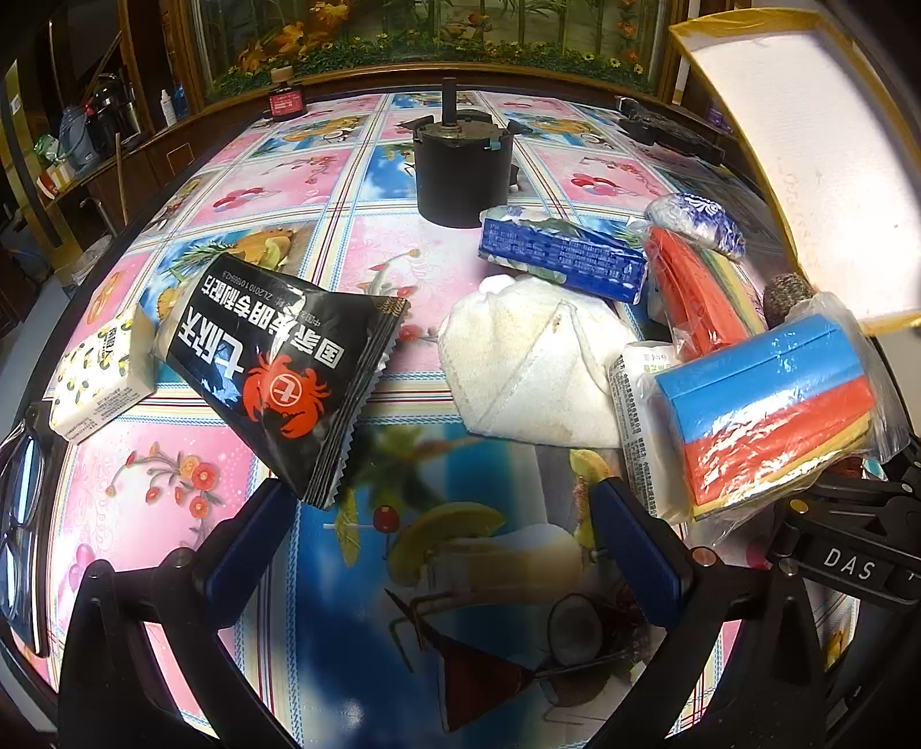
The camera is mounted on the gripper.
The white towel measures 64 mm across.
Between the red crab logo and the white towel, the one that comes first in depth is the red crab logo.
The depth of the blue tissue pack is 130 mm.
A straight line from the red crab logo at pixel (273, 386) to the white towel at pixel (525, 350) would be 84 mm long.
